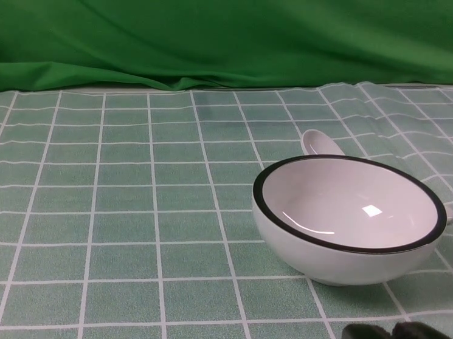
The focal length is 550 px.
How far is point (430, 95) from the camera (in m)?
0.61
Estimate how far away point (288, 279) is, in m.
0.35
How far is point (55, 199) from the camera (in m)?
0.42
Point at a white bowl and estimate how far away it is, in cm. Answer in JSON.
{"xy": [349, 219], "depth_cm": 36.4}
